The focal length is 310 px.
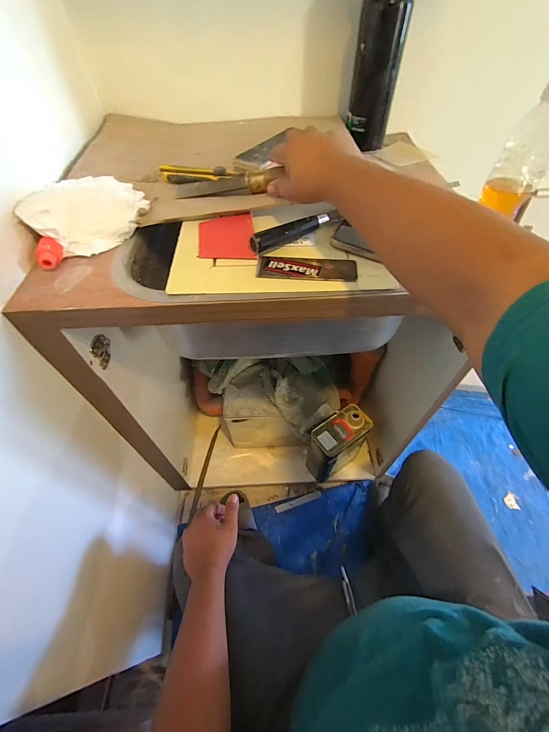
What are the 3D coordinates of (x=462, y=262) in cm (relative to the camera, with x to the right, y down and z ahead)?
(14.5, -7.9, 23.9)

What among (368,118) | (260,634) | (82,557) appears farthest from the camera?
(368,118)

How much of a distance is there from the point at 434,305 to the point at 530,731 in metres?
0.27

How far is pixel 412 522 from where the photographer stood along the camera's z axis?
54.8 cm

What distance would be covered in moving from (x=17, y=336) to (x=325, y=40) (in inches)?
29.92

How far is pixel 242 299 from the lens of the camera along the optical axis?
15.53 inches

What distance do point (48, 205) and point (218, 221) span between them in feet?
0.77

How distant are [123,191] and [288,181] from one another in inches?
11.07

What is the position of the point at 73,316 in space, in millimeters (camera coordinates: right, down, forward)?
(-256, -63, 389)

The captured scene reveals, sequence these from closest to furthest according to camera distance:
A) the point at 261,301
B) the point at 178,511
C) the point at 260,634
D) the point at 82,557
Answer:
1. the point at 261,301
2. the point at 260,634
3. the point at 82,557
4. the point at 178,511

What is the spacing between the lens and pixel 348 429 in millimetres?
835

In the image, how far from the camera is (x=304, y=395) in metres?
0.87

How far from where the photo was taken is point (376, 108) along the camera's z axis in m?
0.62

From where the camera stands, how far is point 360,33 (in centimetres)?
55.6

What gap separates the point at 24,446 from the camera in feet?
1.31

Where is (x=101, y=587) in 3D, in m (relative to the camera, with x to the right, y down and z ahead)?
(-0.317, 0.408, 0.559)

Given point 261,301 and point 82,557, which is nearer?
point 261,301

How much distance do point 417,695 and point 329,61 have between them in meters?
0.96

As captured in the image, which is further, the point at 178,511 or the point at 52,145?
the point at 178,511

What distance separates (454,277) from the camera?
248 millimetres

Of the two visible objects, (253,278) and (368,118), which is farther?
(368,118)

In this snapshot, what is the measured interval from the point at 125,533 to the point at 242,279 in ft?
1.99

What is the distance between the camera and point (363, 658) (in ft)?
0.97
